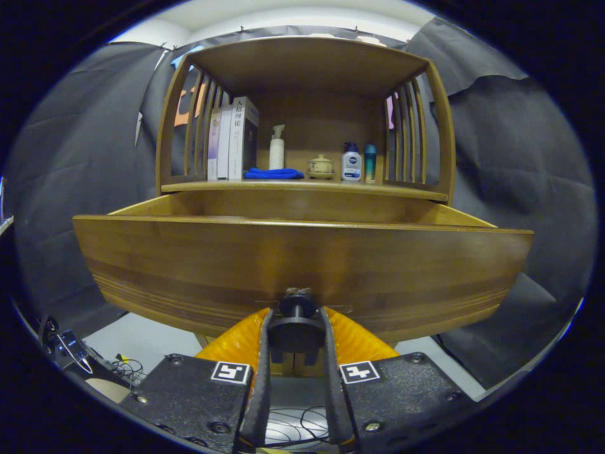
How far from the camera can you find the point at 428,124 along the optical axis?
2.530ft

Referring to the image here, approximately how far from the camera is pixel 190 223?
0.411ft

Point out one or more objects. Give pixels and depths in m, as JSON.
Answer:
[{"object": "folded blue cloth", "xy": [273, 173], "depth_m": 0.501}, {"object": "slim teal bottle", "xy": [370, 163], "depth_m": 0.602}, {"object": "white pump bottle", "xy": [276, 147], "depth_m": 0.570}, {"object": "countertop", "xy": [304, 186], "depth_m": 0.301}, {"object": "small lidded pot", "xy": [321, 166], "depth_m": 0.553}]

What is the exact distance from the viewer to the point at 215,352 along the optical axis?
0.241 feet

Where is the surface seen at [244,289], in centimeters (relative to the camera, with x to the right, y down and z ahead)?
(-4.3, 5.3, 13.9)

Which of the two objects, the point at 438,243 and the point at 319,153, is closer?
the point at 438,243

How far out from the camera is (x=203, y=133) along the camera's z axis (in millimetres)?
443

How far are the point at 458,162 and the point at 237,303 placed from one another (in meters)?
1.14

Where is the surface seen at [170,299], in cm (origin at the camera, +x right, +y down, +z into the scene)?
(-12.1, 7.6, 14.4)

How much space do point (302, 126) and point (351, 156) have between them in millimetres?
197

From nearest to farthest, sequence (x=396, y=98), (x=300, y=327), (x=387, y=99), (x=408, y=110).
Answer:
(x=300, y=327) < (x=408, y=110) < (x=396, y=98) < (x=387, y=99)

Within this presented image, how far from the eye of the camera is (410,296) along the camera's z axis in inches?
5.55

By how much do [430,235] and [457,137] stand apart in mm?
1044

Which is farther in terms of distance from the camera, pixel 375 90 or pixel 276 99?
pixel 276 99

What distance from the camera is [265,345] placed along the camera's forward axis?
0.08m

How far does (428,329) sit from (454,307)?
1.51 inches

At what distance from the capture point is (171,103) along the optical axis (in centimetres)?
25.6

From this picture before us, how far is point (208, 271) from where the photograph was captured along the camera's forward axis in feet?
0.44
